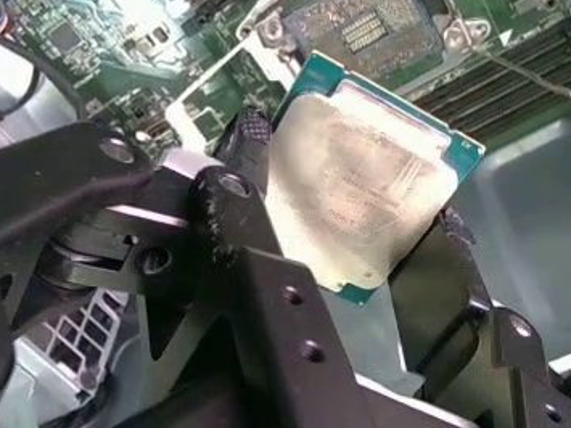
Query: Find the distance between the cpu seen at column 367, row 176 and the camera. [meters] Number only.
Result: 0.142
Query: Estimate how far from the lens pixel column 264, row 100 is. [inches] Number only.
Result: 12.6
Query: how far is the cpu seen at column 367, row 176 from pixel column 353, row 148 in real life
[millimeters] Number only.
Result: 8
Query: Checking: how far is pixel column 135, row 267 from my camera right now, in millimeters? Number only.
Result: 106
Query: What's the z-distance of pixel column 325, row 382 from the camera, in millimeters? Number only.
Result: 74
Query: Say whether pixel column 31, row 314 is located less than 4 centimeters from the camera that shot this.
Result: No.
